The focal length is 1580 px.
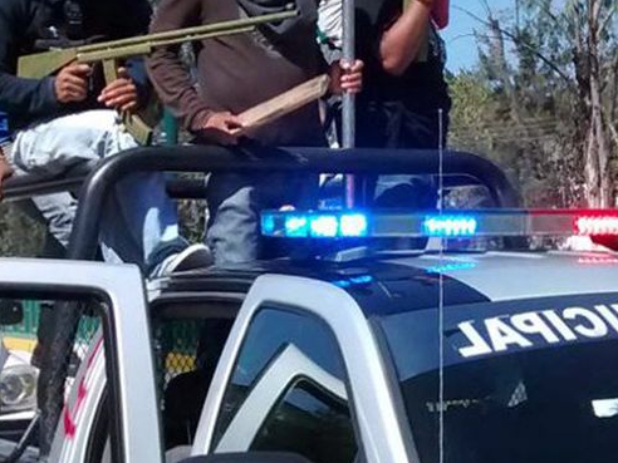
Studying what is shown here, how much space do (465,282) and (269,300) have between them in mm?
428

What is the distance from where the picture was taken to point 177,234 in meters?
4.68

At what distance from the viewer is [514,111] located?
14.2ft

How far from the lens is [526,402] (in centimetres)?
279

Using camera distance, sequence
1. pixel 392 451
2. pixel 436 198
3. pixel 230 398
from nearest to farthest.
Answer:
pixel 392 451
pixel 230 398
pixel 436 198

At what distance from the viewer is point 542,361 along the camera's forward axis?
2841mm

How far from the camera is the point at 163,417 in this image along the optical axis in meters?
3.89

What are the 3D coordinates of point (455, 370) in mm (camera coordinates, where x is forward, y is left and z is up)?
(2757, -255, -243)

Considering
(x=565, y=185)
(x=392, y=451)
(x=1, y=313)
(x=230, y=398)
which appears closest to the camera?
(x=392, y=451)

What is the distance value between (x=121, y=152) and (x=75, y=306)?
45 cm

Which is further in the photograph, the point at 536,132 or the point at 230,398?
the point at 536,132

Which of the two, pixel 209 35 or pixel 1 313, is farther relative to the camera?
pixel 1 313

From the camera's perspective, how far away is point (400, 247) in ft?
12.1

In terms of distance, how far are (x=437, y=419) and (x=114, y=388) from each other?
95 cm

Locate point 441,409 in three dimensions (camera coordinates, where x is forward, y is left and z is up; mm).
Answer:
(2535, -213, -286)

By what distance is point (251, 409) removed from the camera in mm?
3150

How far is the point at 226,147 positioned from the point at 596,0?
3.65 ft

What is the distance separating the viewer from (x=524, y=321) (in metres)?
2.86

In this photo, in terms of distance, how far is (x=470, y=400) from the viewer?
2726mm

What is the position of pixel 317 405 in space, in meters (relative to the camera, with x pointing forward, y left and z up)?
(2.96, -0.02, -0.33)

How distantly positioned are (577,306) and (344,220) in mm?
648

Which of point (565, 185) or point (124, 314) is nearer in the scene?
point (124, 314)

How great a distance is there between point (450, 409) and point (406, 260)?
0.64 meters
